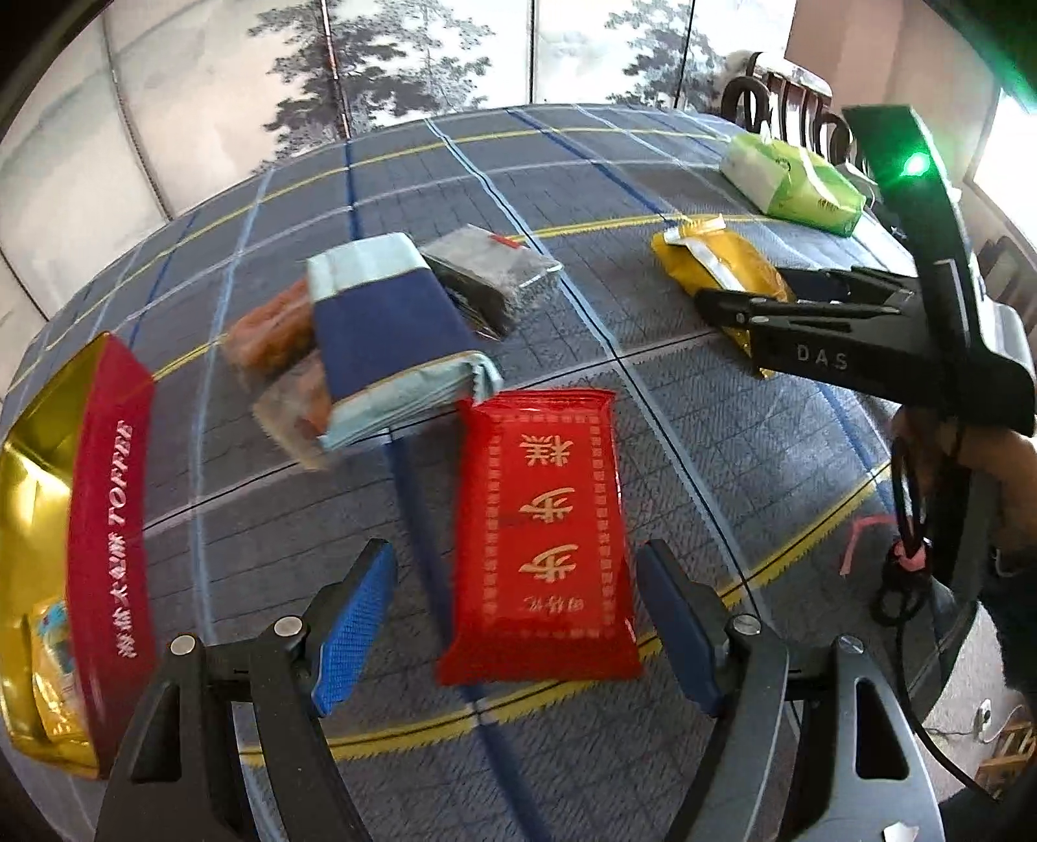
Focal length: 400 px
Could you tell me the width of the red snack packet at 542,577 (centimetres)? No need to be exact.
approximately 5 centimetres
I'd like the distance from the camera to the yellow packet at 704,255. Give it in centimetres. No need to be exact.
approximately 18 centimetres
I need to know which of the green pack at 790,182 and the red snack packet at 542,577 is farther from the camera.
the green pack
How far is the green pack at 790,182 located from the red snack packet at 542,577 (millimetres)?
approximately 360 millimetres
